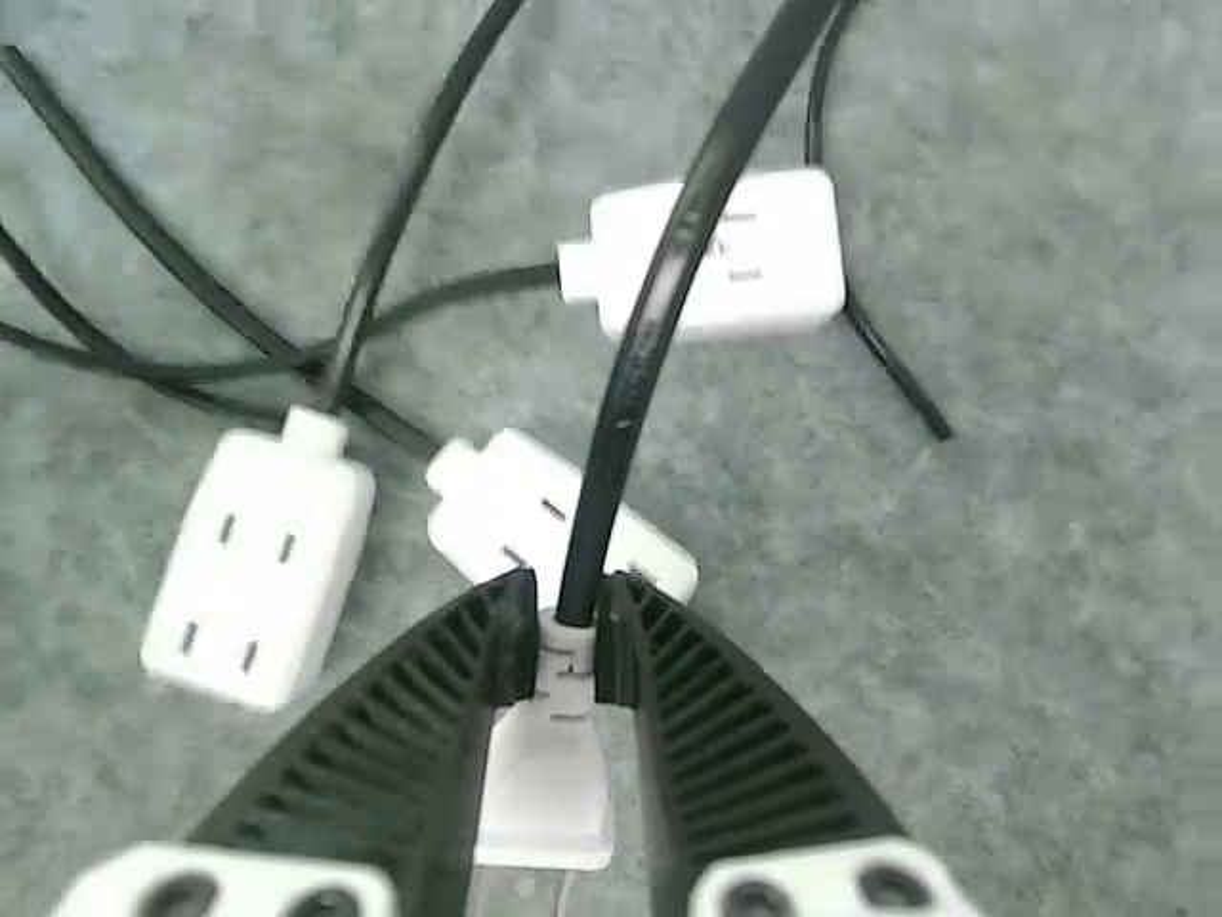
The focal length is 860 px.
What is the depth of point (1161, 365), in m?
0.197
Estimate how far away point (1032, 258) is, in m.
0.197
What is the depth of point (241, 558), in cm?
16.3
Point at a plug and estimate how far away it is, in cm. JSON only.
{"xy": [264, 554], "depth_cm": 16.3}
